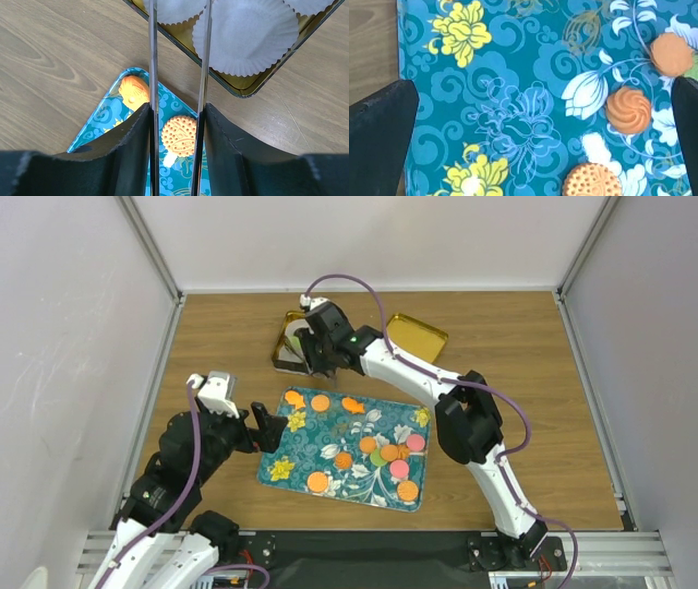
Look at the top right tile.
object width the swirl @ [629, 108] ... 4.1 centimeters
